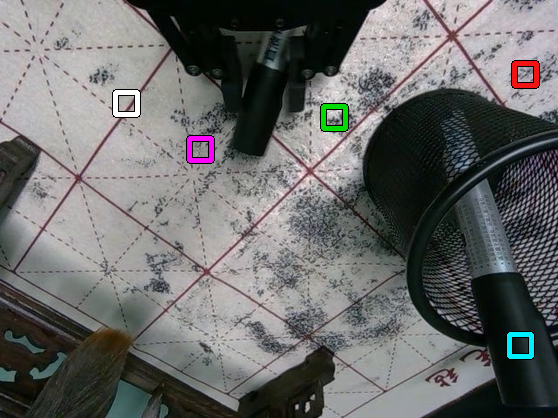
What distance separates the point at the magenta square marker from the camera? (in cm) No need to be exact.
20 centimeters
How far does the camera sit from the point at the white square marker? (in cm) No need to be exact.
19 centimeters
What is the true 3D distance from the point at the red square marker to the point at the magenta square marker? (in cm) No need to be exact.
18 centimeters
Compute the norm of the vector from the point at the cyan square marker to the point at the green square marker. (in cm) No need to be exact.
13 centimeters
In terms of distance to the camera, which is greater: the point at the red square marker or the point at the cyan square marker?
the point at the red square marker
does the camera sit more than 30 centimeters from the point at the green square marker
no
